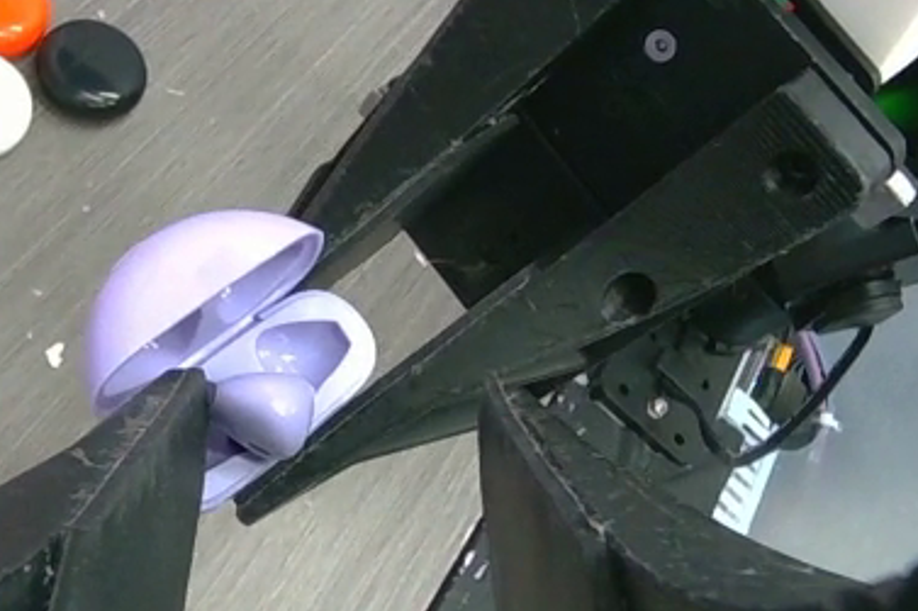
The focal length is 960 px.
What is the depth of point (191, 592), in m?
0.376
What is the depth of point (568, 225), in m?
0.195
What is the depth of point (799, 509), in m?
0.524
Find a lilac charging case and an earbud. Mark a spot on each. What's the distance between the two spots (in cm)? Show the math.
Lilac charging case: at (198, 298), depth ≈ 14.1 cm
Earbud: at (264, 412), depth ≈ 15.2 cm
Gap across the image ≈ 2.0 cm
Depth gap = 15.2 - 14.1 = 1.1 cm
Straight-line distance = sqrt(gap across the image^2 + depth gap^2) = sqrt(2.0^2 + 1.1^2) = 2.3 cm
